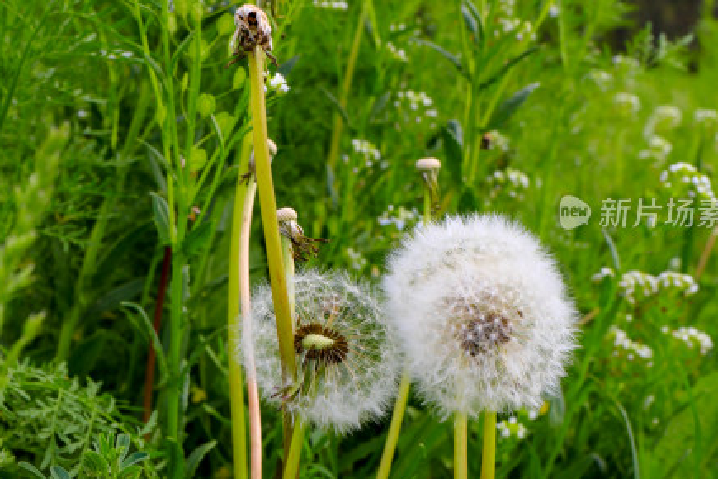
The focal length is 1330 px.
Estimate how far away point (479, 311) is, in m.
0.319
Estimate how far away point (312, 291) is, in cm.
35.6
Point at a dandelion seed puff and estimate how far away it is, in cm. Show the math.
Position in the image: (479, 314)
Edges: (431, 225), (532, 412)
Apparent span = sqrt((532 - 431)^2 + (412 - 225)^2) = 213 px
Real span ≈ 5.1 cm
Distance = focal length * real span / apparent span = 1330 * 5.1 / 213 = 31.8 cm
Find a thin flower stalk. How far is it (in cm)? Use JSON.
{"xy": [236, 308], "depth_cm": 38.8}
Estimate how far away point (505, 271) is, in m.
0.326
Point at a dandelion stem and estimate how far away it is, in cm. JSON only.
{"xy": [255, 471], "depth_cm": 34.8}
